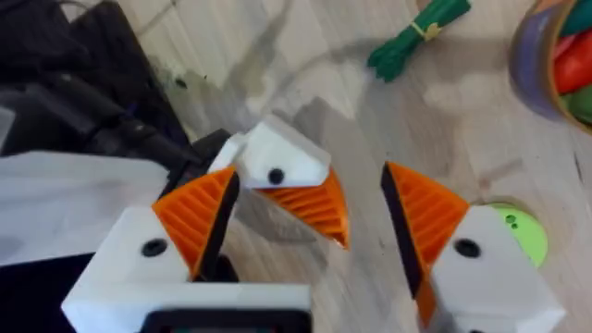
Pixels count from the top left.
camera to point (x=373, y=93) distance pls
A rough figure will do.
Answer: 14 inches.
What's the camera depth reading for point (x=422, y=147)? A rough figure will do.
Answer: 14 inches.
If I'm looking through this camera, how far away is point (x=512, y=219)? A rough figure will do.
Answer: 13 inches.
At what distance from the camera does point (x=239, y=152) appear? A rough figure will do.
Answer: 8 inches.
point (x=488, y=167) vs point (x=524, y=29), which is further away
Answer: Point (x=488, y=167).
